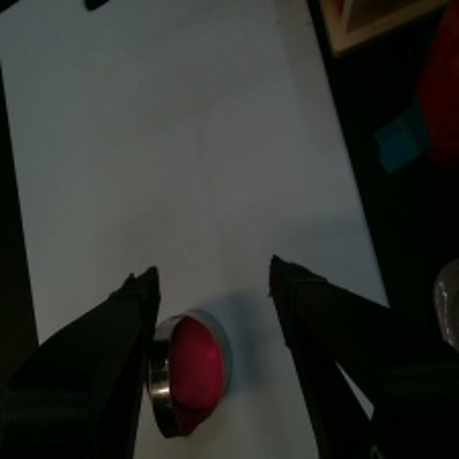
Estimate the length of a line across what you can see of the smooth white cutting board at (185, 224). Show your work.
True size ≈ 25.6 cm
Edge pixels: (29, 258), (356, 188)
Size in pixels = √((356 - 29)² + (258 - 188)²) = 334 px
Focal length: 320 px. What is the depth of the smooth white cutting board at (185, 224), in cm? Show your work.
Distance from the camera = focal length × true size / size in pixels = 320 × 25.6 / 334 = 24.5 cm
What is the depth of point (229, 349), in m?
0.212
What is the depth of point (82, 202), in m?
0.260
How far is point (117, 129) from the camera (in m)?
0.255
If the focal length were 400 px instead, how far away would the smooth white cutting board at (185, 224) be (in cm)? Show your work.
Distance from the camera = focal length × true size / size in pixels = 400 × 25.6 / 334 = 30.7 cm
